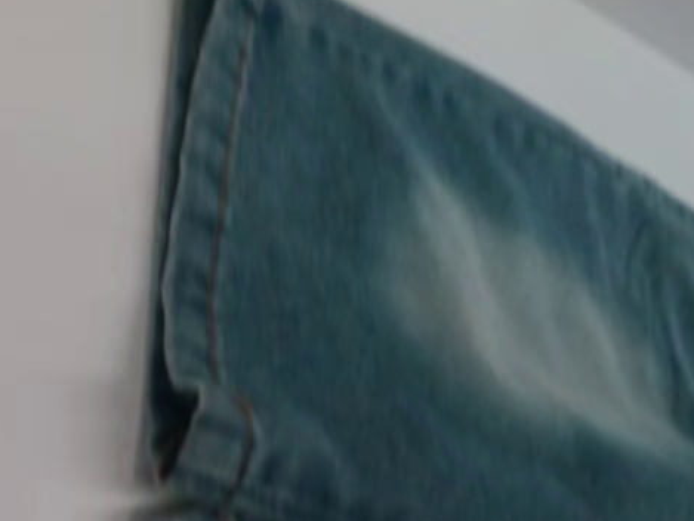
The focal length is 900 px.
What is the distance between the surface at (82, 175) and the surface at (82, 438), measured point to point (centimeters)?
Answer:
I get 6.8 cm.
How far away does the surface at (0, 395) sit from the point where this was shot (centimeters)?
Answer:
It's roughly 19.9 cm from the lens.
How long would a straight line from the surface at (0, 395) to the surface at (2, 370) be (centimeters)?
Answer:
Estimated: 0.6 cm.
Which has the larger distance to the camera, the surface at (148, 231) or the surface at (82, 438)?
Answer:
Looks like the surface at (148, 231).
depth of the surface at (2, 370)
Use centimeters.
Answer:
The surface at (2, 370) sits about 20.2 cm away.
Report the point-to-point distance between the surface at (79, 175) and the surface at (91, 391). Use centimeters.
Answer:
Around 5.7 cm, point to point.
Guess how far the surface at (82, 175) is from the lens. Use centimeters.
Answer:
23.4 cm from the camera.
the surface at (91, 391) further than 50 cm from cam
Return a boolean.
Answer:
False
